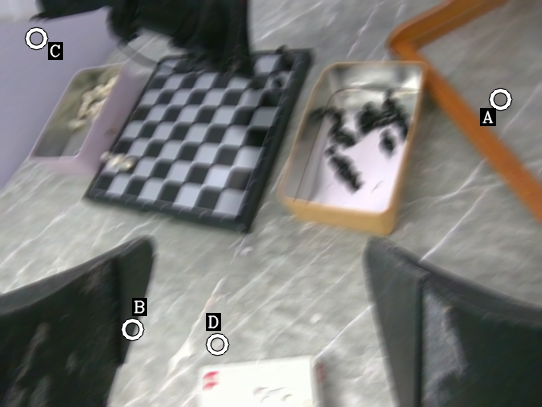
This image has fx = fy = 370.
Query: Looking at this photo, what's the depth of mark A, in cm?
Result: ~40.0 cm.
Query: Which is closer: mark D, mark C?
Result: Mark D.
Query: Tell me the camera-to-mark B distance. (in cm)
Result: ~13.0 cm.
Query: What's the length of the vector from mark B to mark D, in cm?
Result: ~27.8 cm.
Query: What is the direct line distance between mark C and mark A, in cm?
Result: ~73.9 cm.
